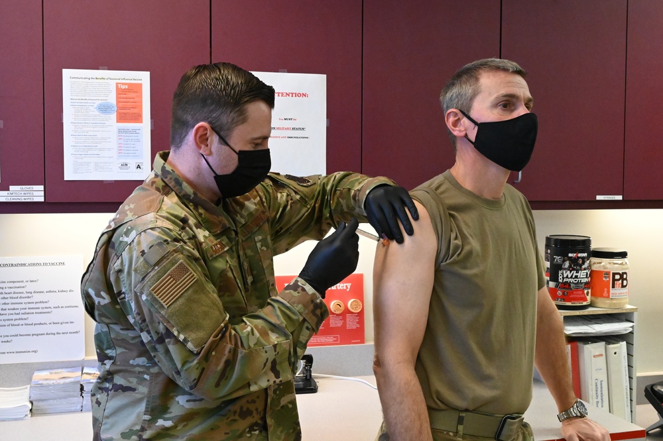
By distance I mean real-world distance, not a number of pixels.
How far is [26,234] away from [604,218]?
8.27 ft

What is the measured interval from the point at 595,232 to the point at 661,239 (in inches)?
14.9

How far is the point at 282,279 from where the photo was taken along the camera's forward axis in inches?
97.8

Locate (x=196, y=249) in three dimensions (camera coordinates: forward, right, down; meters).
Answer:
(1.16, -0.26, 0.06)

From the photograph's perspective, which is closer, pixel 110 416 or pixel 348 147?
pixel 110 416

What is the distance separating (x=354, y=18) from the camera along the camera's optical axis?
2121 millimetres

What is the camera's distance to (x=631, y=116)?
2.42 meters

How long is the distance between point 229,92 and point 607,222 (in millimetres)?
2257

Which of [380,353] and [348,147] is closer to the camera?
[380,353]

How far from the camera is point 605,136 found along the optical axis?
2.40 meters

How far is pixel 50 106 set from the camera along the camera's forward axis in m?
1.91

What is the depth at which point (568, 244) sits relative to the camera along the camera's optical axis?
7.97ft

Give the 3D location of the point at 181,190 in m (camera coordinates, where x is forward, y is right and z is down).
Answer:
(1.25, -0.31, -0.06)

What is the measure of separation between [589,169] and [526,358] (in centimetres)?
120

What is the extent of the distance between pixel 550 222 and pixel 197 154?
6.59 feet

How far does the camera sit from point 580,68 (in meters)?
2.35

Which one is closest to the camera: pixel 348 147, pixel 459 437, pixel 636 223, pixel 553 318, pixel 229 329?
pixel 229 329

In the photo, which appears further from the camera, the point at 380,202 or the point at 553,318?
the point at 553,318

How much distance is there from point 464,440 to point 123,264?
2.81 ft

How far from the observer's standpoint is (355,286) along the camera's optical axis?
2564 mm

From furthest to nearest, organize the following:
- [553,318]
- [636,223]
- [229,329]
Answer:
1. [636,223]
2. [553,318]
3. [229,329]

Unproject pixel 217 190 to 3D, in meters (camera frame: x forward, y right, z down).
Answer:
(1.30, -0.25, -0.07)

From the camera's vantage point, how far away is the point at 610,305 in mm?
2500
